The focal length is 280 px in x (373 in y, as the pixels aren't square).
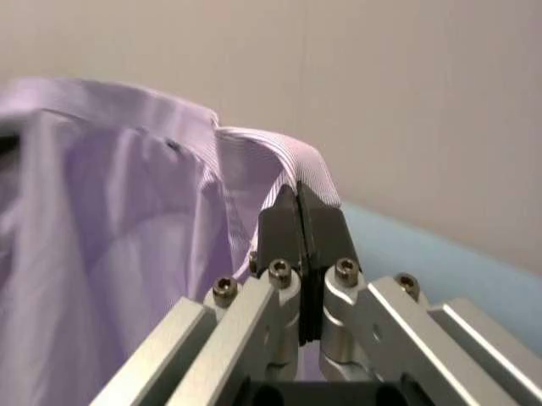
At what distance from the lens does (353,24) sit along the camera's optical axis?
0.498 meters

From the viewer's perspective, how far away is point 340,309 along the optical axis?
0.089m

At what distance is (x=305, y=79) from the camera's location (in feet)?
1.890

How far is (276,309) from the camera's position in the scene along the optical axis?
0.276ft

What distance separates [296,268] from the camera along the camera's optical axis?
0.098 metres

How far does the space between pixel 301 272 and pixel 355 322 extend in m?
0.022

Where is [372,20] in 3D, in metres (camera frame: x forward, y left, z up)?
(0.482, -0.183, 0.243)

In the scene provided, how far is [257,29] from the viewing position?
1.980ft

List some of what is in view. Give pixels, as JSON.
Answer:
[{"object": "fabric", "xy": [127, 194]}]

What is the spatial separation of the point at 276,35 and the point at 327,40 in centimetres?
11.4

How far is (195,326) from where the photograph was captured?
0.240ft

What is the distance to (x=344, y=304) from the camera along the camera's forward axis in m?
0.087

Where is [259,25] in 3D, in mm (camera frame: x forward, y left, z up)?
(598, 20, 293)
